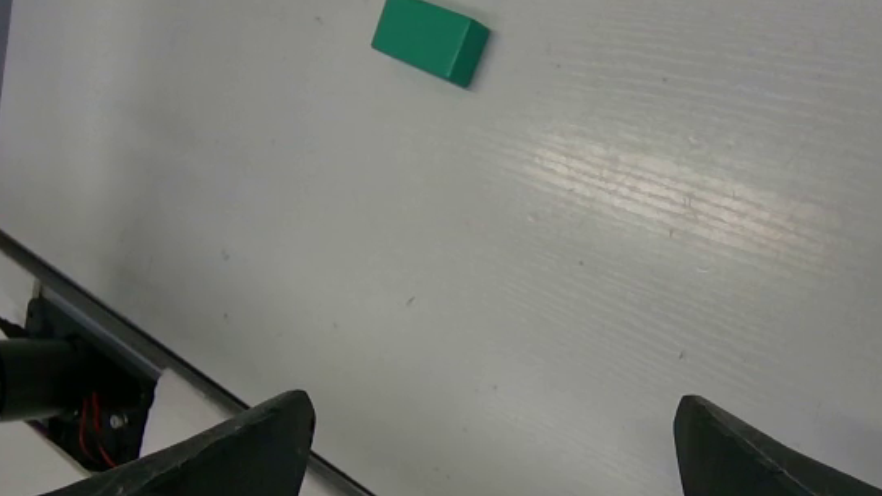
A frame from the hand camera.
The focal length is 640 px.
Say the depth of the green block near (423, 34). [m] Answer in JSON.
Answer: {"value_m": 0.306}
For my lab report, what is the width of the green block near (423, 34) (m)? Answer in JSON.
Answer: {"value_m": 0.029}
